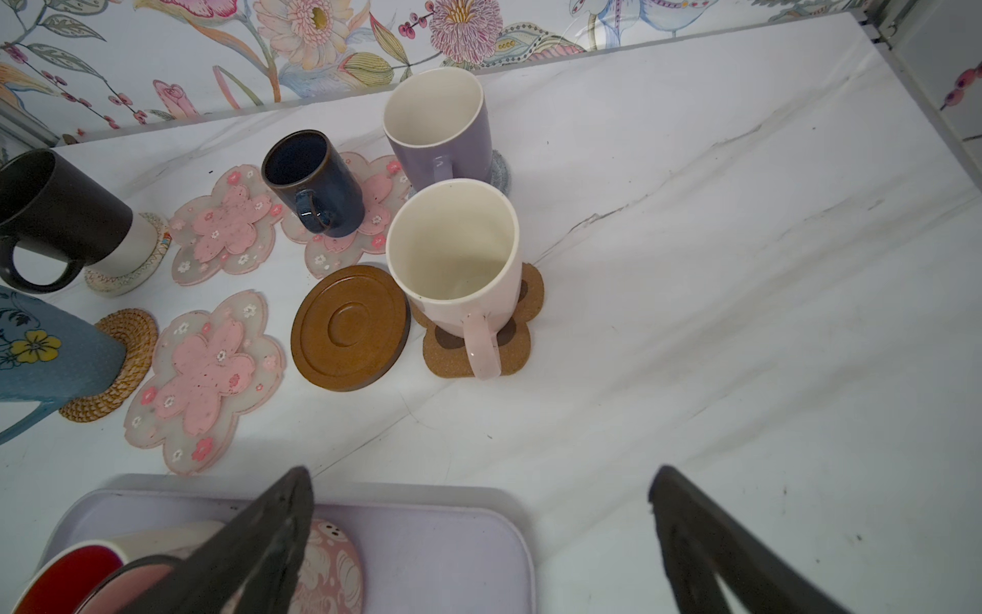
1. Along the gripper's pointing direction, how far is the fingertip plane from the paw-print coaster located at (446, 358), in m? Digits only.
0.167
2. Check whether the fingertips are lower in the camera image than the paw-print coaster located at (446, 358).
yes
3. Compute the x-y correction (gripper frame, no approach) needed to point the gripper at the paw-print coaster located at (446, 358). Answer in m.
0.023 left / 0.087 down
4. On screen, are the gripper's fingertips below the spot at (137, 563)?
no
